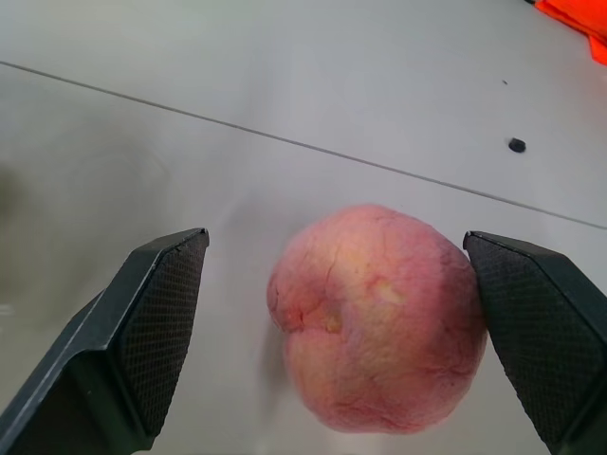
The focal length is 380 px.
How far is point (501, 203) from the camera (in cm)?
20.3
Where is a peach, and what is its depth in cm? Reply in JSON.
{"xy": [374, 303], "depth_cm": 8.3}
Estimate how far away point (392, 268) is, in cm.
8.7
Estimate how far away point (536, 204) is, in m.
0.207
